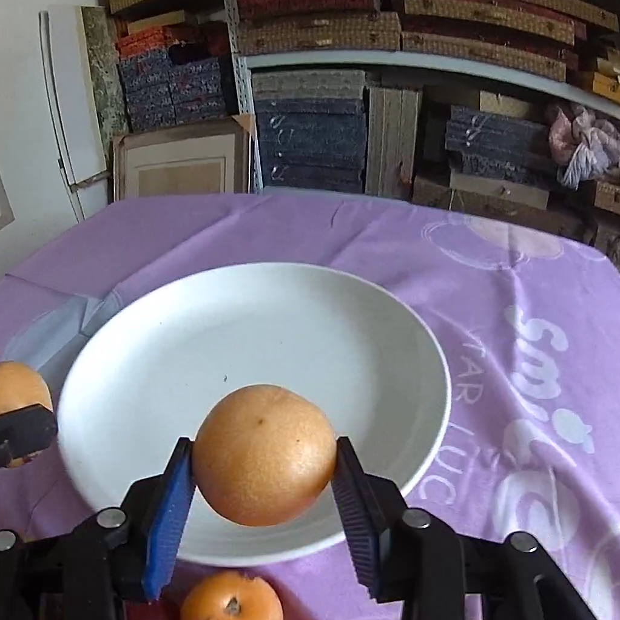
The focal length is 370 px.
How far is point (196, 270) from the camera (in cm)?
41.3
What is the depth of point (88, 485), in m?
0.178
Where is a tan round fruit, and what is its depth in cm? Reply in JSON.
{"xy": [264, 449], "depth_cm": 10.1}
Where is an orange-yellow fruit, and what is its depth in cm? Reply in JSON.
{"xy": [230, 617], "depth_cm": 12.5}
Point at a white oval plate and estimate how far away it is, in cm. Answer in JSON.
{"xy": [325, 335], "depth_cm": 29.3}
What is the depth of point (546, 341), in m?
0.272
